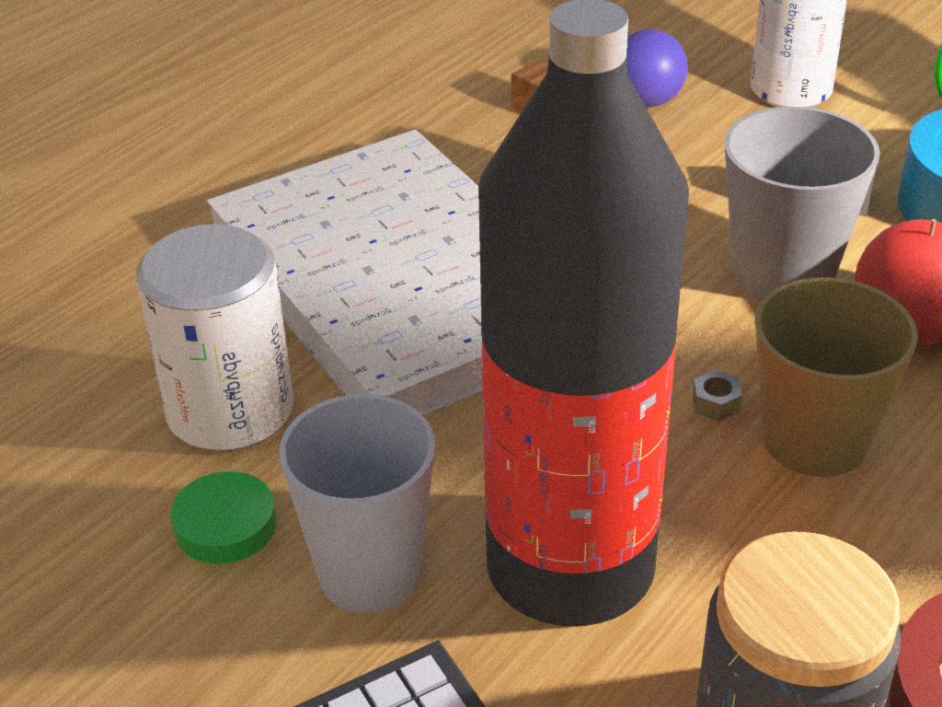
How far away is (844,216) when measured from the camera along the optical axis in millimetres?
877

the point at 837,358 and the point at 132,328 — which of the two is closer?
the point at 837,358

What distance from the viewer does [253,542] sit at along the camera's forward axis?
0.771 m

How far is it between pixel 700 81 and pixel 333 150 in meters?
0.290

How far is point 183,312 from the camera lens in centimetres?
76.6

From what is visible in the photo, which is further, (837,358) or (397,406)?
(837,358)

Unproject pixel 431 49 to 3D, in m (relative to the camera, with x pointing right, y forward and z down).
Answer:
(-0.031, 1.181, -0.243)

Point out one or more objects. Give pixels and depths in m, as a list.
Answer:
- ball (655,65): 1.067 m
- book (376,267): 0.919 m

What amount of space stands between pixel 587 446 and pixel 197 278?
9.64 inches

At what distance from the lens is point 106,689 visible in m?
0.713

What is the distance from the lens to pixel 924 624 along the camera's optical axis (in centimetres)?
70.2

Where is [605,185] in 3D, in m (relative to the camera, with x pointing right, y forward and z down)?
(0.053, 0.580, -0.066)

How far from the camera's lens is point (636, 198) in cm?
58.5

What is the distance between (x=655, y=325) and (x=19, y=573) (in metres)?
0.368

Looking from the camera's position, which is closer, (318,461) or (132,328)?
(318,461)

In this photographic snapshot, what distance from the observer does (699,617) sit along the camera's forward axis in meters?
0.739

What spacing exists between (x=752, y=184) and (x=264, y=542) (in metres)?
0.350

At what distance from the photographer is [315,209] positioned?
96.9 cm
